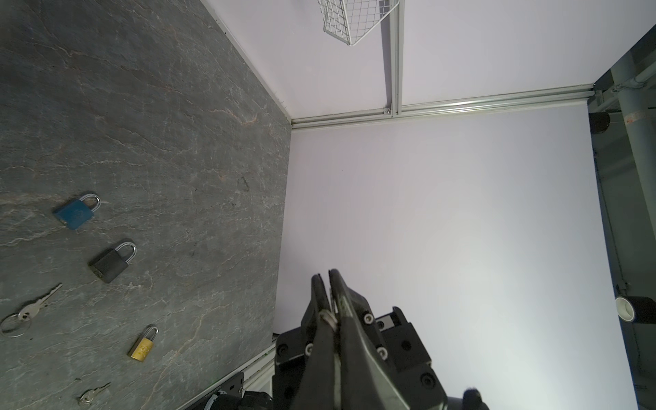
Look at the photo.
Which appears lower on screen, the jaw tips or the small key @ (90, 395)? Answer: The small key @ (90, 395).
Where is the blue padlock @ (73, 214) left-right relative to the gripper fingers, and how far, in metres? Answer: Left: 0.296 metres.
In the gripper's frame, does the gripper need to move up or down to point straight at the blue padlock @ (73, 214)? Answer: Down.
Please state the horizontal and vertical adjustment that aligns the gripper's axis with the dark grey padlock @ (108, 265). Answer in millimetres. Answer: Left: 289 millimetres / down: 116 millimetres.
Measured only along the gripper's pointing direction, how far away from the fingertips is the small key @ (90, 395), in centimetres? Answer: 9.7 centimetres.
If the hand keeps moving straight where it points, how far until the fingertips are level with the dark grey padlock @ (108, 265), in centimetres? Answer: 17.5 centimetres.
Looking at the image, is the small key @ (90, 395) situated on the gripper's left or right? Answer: Left.
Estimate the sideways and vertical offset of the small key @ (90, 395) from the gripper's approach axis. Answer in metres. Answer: Left: 0.298 metres / down: 0.240 metres.
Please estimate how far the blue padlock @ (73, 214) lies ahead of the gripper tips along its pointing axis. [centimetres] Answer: 17.5 centimetres.
